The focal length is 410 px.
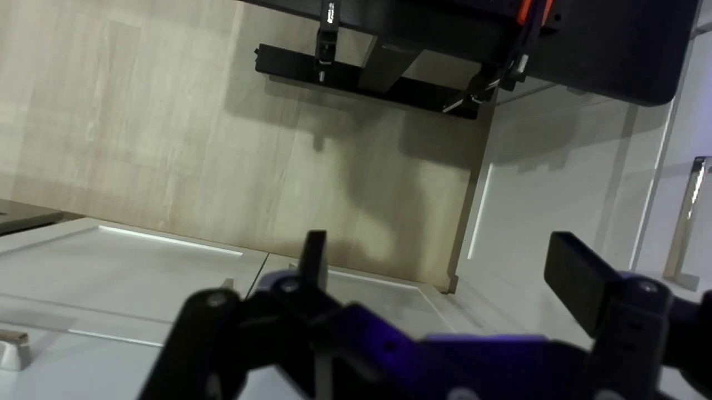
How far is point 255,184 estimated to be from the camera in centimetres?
117.4

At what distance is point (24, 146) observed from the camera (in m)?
1.11

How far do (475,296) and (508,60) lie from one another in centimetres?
68.2

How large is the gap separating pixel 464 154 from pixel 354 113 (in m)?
0.35

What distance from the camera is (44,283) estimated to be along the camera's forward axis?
57.4 cm

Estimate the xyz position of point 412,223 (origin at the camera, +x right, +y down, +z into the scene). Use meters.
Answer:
(0.158, 0.066, 1.216)

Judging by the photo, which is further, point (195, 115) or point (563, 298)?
point (195, 115)

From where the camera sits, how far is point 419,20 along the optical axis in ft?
1.42

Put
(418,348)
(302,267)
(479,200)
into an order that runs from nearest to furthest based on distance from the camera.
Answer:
1. (418,348)
2. (302,267)
3. (479,200)

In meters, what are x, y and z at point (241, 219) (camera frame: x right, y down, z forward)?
(-0.339, 0.052, 1.175)

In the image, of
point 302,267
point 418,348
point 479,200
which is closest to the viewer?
point 418,348

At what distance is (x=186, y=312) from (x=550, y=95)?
893mm

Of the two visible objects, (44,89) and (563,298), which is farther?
(44,89)

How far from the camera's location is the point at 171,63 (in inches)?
44.54

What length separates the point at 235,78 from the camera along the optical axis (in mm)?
1150

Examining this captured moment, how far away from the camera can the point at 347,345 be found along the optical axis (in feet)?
0.28

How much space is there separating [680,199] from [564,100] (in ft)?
1.16

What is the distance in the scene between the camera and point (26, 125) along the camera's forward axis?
110.7 centimetres

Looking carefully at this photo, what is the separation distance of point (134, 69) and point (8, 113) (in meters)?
0.35

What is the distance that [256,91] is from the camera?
1158 mm

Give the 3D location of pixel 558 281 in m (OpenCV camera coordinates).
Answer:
(0.073, 0.030, 0.151)

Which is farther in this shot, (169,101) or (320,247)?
(169,101)

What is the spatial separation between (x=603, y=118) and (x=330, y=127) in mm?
711
